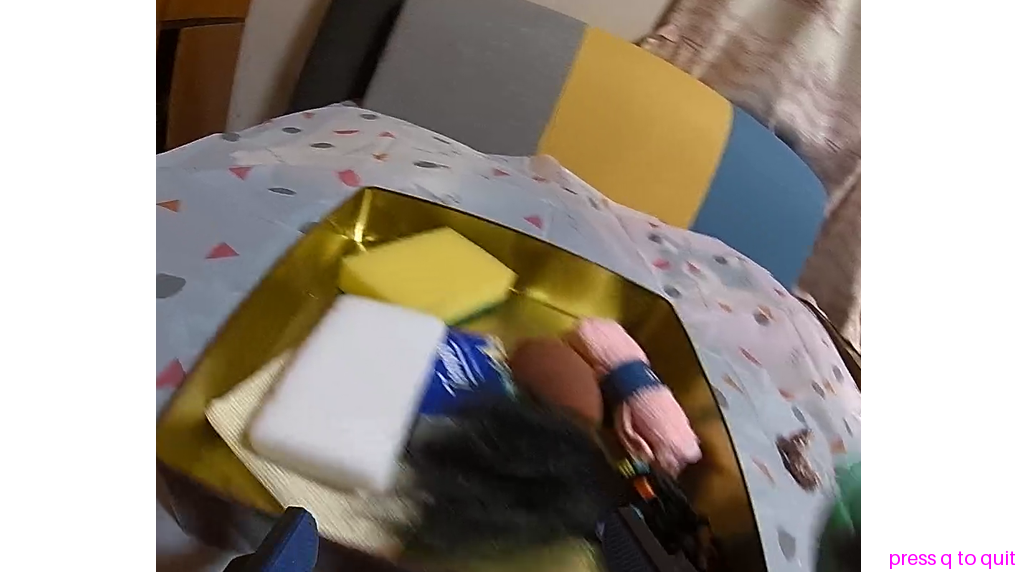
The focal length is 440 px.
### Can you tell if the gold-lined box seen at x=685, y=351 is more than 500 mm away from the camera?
No.

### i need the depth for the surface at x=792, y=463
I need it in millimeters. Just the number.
353

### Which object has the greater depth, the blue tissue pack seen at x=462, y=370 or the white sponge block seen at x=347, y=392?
blue tissue pack

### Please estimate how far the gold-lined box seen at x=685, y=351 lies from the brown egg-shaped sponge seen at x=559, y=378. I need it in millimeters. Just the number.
147

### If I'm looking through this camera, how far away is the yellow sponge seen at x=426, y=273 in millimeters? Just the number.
283

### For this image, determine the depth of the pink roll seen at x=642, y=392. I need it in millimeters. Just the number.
263

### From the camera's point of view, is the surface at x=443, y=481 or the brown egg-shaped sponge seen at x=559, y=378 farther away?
brown egg-shaped sponge seen at x=559, y=378

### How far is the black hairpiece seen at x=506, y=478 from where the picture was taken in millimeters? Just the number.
171

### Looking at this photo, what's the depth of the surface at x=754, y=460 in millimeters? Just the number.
329

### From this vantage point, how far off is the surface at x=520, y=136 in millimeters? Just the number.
894

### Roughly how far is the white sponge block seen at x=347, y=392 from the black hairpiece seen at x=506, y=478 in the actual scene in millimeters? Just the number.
75

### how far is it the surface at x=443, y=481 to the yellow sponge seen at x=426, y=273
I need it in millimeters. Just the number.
148

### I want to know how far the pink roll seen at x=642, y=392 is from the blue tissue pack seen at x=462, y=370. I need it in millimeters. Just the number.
119

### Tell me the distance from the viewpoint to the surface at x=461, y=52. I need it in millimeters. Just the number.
847

